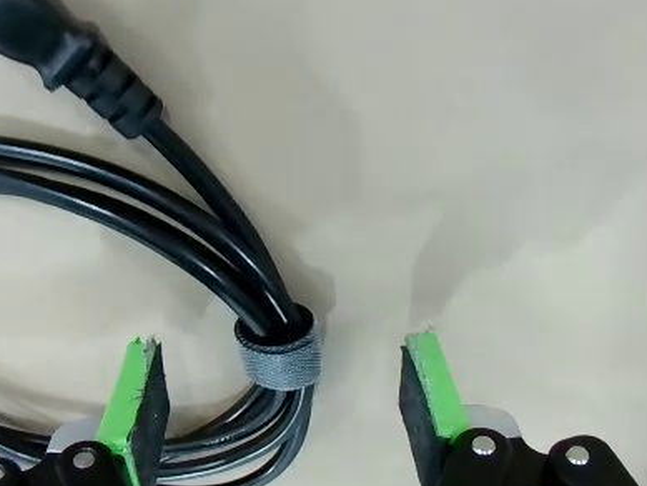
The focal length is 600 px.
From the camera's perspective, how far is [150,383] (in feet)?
0.435

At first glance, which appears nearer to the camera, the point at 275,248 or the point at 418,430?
the point at 418,430

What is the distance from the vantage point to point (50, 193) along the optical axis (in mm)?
137

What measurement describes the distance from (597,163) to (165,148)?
11.4cm

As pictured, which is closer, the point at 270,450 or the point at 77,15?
the point at 77,15

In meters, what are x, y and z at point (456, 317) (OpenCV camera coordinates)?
(0.039, 0.022, 0.174)

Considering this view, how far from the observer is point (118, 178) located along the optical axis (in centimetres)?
13.9

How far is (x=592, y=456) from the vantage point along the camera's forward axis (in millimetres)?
101

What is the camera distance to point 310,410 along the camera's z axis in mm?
177

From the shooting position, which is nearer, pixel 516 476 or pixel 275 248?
pixel 516 476

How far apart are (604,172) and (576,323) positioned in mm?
52

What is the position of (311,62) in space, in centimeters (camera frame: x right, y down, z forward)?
(-0.2, -4.1, 13.5)

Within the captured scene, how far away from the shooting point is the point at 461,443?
10.6 cm

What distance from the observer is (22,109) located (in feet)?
0.438

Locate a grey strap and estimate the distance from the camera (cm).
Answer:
(278, 358), 15.0 cm

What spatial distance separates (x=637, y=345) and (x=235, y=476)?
14.6 cm

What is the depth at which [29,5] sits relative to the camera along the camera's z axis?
104 millimetres

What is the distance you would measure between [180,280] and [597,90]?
0.401 ft
